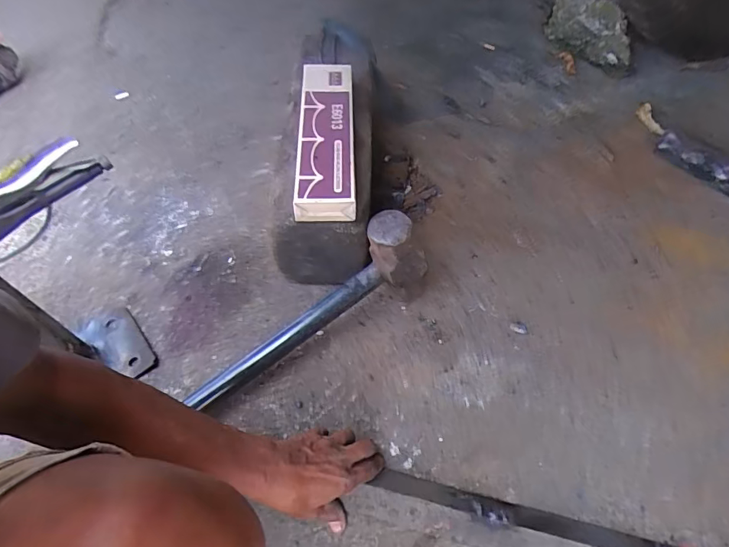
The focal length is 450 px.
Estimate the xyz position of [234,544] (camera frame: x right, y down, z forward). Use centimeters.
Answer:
(-6.4, 13.3, 22.1)

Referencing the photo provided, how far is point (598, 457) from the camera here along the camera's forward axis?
584 millimetres

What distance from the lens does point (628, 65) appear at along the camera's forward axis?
111.3 centimetres

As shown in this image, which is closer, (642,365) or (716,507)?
(716,507)

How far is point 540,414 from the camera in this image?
618 mm

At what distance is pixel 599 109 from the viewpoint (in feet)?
3.423

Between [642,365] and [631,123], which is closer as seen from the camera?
[642,365]

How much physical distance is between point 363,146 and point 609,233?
0.471 m

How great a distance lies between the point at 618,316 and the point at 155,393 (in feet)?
2.202

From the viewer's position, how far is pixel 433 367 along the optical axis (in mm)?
652

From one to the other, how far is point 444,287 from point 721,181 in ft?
1.913

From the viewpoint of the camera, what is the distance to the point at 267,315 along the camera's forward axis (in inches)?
27.46

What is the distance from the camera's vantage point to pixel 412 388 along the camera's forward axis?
632 mm

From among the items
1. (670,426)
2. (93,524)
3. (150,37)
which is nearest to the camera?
(93,524)

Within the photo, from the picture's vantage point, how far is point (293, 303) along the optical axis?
70.9cm

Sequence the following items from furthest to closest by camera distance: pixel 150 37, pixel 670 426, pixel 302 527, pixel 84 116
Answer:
1. pixel 150 37
2. pixel 84 116
3. pixel 670 426
4. pixel 302 527

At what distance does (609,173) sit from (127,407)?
91.8 cm

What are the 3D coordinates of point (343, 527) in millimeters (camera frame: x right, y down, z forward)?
(-25, 299, 527)

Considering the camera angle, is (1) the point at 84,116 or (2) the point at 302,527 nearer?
(2) the point at 302,527

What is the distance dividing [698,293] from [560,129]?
1.434ft

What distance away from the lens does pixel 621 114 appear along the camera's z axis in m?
1.032

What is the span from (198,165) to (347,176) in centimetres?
42.3

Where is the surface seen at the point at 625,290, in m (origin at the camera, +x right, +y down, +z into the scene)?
(0.434, 0.028, 0.744)
